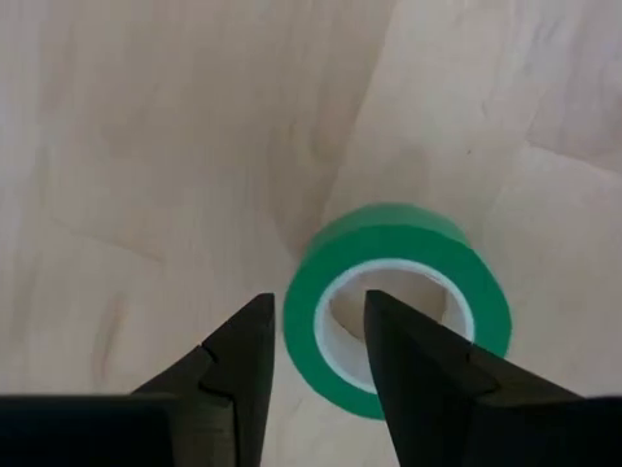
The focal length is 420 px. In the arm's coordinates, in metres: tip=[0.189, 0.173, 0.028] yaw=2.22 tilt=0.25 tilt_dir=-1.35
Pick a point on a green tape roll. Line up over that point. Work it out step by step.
Green tape roll: at (393, 235)
Where the gripper would land: (323, 293)
Gap right in the picture ~ 0.018 m
Gap up in the picture ~ 0.017 m
Picture right, in the arm's axes = (cos(yaw), sin(yaw)) = (cos(2.22), sin(2.22)) = (-0.605, 0.797)
Picture up, in the arm's axes = (-sin(yaw), cos(yaw)) = (-0.797, -0.605)
Move = gap right * picture right + gap up * picture up = 0.018 * (-0.605, 0.797) + 0.017 * (-0.797, -0.605) = (-0.024, 0.004) m
Target = tip + move = (0.189, 0.173) + (-0.024, 0.004) = (0.165, 0.177) m
Distance to move = sqrt((-0.024)**2 + 0.004**2) = 0.024 m
Lined up before the move (within 0.02 m)? 0.024 >= 0.02, so no
